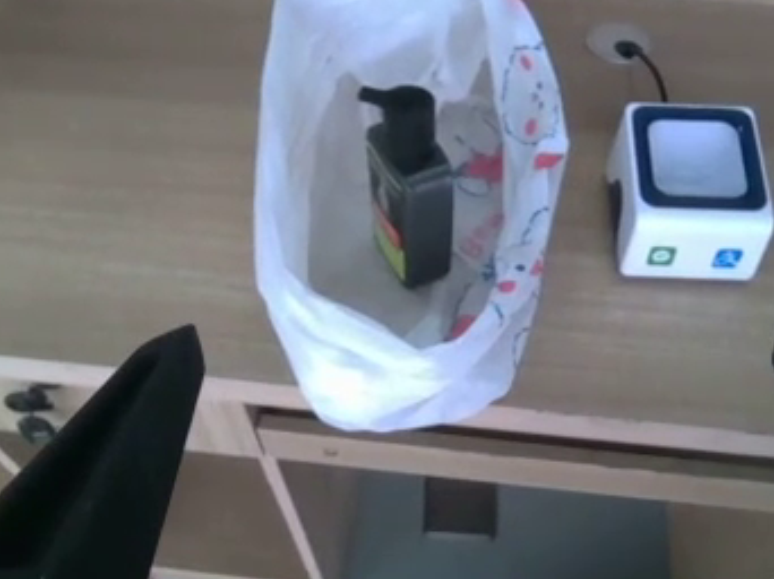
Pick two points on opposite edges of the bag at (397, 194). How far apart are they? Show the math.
Physical size: about 18.8 cm
Endpoints: (256, 194), (557, 194)
Size in pixels = 557 - 256 = 301 px
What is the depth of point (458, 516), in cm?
119.2
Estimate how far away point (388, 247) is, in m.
0.520
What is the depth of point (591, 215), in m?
0.570
